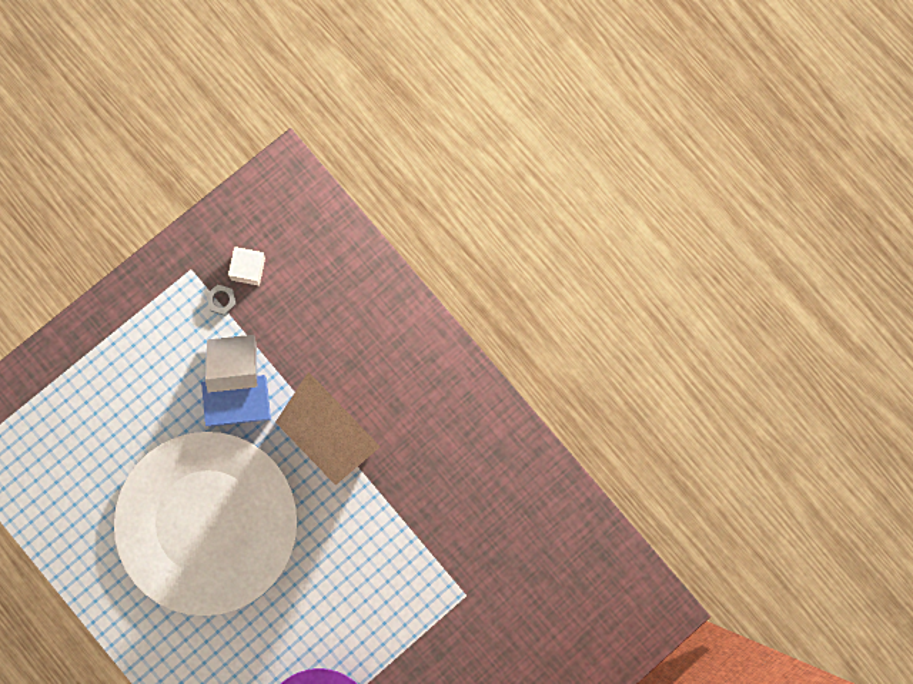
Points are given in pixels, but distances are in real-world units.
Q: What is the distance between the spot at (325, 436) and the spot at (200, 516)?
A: 20 centimeters.
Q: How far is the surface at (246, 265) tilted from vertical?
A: 90°.
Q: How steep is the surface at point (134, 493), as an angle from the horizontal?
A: 19°.
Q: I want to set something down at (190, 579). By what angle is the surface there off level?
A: 20°.
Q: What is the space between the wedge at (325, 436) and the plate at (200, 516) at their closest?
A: 4 centimeters.
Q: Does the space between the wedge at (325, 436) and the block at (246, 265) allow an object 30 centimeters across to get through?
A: No.
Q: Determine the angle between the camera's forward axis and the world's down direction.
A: 9°.
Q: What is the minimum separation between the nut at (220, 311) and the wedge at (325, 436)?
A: 13 centimeters.
